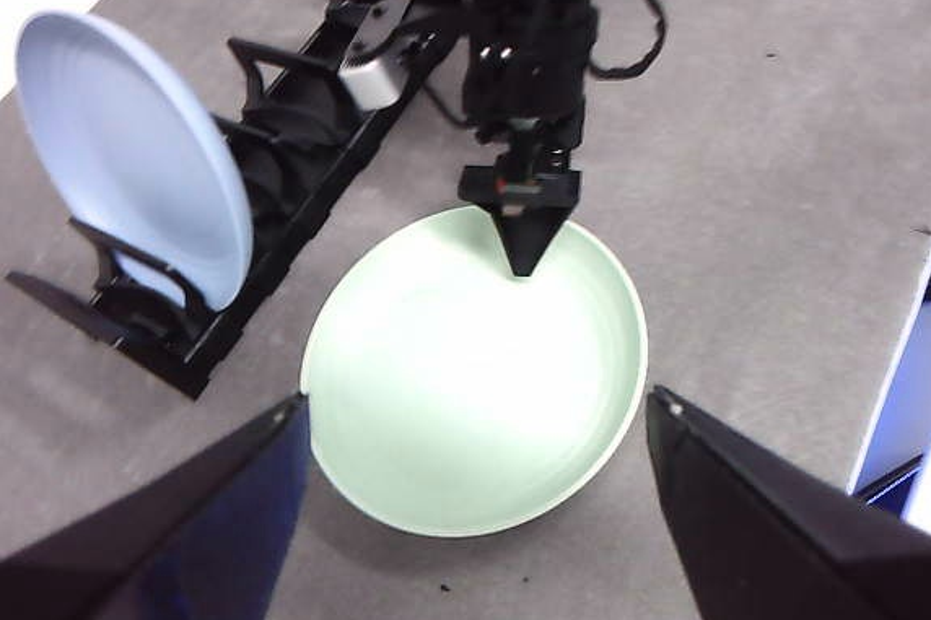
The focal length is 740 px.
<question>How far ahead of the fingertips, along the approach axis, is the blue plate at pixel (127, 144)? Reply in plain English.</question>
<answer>Looks like 35.5 centimetres.</answer>
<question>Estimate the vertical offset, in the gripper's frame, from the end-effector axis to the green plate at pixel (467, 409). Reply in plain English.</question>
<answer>The up/down offset of the green plate at pixel (467, 409) from the tool axis, in the gripper frame, is 15.6 centimetres down.</answer>
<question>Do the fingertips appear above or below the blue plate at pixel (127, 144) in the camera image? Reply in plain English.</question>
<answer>The fingertips appear below the blue plate at pixel (127, 144) in the camera image.</answer>
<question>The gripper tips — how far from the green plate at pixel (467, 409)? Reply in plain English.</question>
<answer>roughly 29.9 centimetres</answer>
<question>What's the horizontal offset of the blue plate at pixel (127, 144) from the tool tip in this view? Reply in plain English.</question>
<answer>22.4 centimetres left to line up with the blue plate at pixel (127, 144).</answer>
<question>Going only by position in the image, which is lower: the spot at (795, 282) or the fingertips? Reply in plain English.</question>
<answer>The fingertips are lower in the image.</answer>
